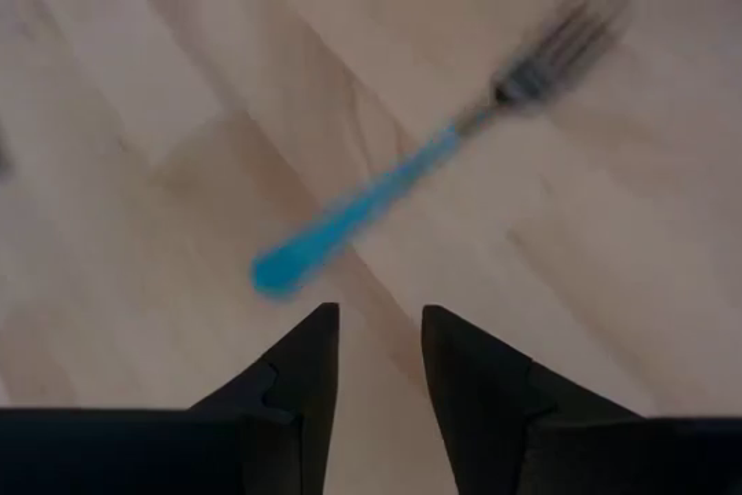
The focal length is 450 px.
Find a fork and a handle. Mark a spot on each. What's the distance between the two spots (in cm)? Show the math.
Fork: at (551, 63), depth: about 17.5 cm
Handle: at (291, 261), depth: about 16.6 cm
Offset in the image plane: about 12.8 cm
Depth offset = 17.5 - 16.6 = 0.9 cm
Straight-line distance = sqrt(offset in the image plane^2 + depth offset^2) = sqrt(12.8^2 + 0.9^2) = 12.8 cm
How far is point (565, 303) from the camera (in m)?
0.155
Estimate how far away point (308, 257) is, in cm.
16.6
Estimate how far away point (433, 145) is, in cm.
17.4
